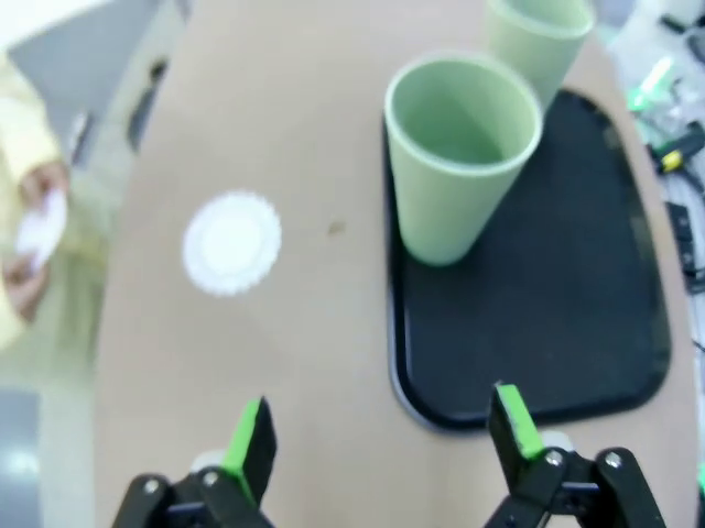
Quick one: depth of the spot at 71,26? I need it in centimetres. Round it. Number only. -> 156
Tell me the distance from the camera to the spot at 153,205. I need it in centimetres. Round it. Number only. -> 39
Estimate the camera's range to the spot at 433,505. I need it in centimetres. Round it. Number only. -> 28
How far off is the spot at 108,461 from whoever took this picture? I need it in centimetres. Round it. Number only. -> 31
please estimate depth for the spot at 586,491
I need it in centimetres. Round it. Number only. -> 8
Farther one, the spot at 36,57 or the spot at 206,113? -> spot at 36,57
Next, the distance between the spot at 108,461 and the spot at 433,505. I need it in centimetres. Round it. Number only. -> 30
